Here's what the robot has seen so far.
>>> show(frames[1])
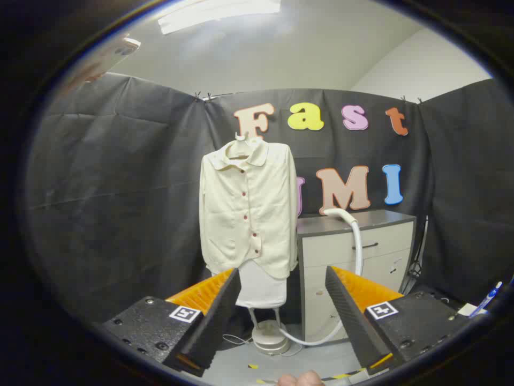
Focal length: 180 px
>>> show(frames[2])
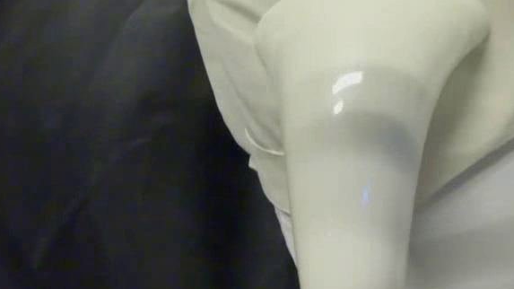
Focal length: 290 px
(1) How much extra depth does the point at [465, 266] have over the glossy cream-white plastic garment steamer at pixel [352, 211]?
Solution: 0.079 m.
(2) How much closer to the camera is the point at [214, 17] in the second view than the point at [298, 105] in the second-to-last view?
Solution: 0.833 m.
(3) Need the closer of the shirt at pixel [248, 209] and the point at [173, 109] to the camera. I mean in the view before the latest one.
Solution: The shirt at pixel [248, 209].
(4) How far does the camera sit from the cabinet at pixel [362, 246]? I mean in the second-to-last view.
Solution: 0.547 m.
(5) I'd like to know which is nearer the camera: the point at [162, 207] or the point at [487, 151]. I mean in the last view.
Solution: The point at [487, 151].
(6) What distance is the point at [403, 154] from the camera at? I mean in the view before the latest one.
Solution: 0.876 m.
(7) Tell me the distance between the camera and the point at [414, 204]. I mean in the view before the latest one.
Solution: 0.842 m.
